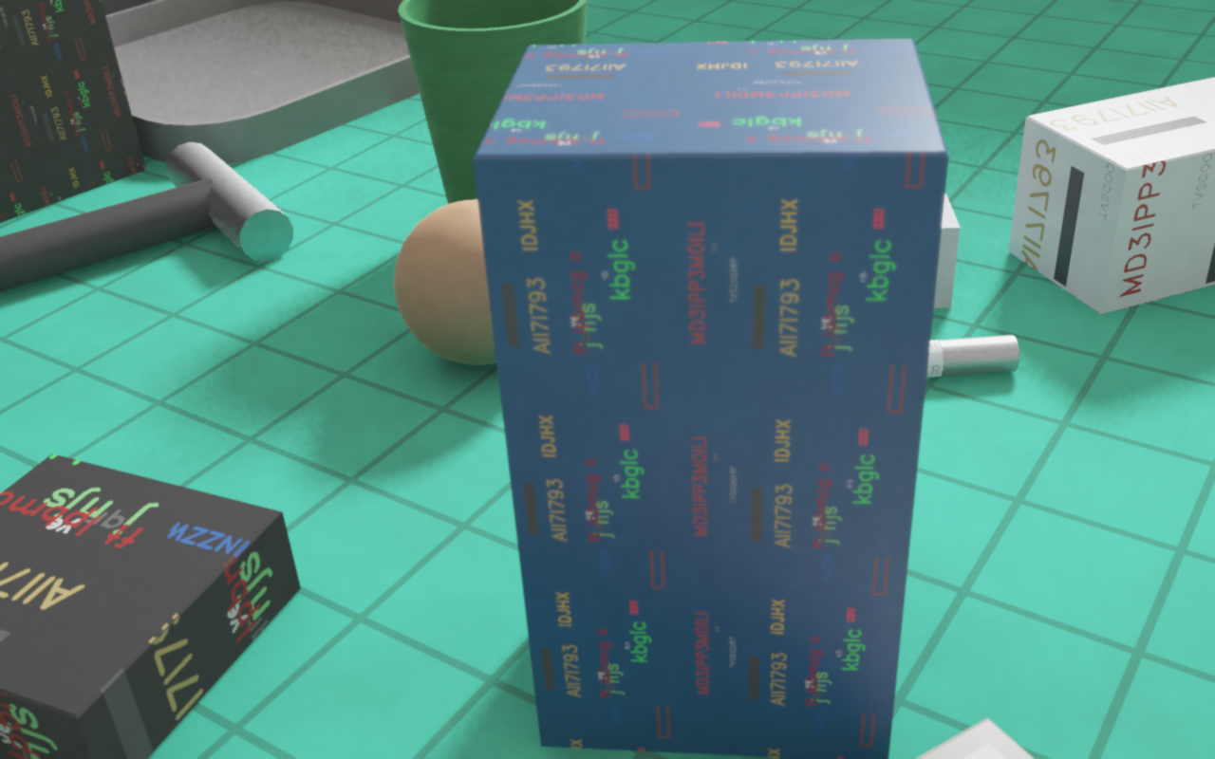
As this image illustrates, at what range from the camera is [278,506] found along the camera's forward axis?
45.3cm

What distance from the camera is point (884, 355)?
0.274m

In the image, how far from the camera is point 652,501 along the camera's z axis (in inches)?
11.92

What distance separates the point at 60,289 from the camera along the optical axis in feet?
1.980

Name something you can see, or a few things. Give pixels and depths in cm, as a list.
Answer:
- hammer [152,222]: 62.1 cm
- battery [973,356]: 49.3 cm

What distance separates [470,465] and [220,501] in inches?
3.85

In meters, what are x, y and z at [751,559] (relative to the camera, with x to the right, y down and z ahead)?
(0.035, 0.044, 0.309)

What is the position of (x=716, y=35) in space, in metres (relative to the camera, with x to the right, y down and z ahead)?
(0.075, -0.236, 0.873)

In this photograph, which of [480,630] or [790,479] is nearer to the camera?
[790,479]

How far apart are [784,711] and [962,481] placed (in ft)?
0.470

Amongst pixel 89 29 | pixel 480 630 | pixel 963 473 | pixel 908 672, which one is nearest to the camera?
pixel 908 672

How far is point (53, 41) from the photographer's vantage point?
25.94 inches

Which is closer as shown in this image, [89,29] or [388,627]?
[388,627]

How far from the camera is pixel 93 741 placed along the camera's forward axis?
336mm

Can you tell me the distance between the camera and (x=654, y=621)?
1.063ft

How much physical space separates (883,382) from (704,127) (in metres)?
0.068

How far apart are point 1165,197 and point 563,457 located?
0.332 metres

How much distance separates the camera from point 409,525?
1.445 ft
